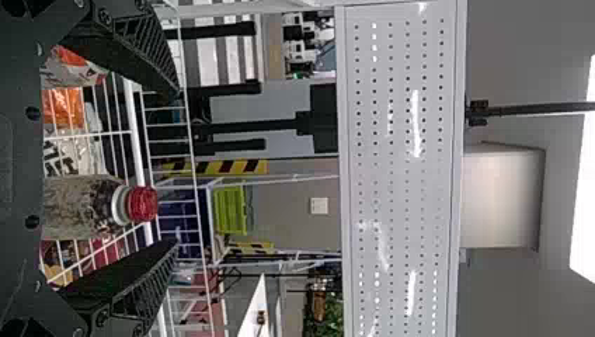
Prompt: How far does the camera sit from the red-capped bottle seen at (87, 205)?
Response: About 26.7 cm

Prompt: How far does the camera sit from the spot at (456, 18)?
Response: About 43.3 cm

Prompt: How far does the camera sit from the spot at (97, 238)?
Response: About 28.3 cm

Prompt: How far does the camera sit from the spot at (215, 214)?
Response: About 192.5 cm

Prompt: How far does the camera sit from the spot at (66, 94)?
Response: About 46.9 cm

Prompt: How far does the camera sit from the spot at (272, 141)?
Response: About 220.7 cm

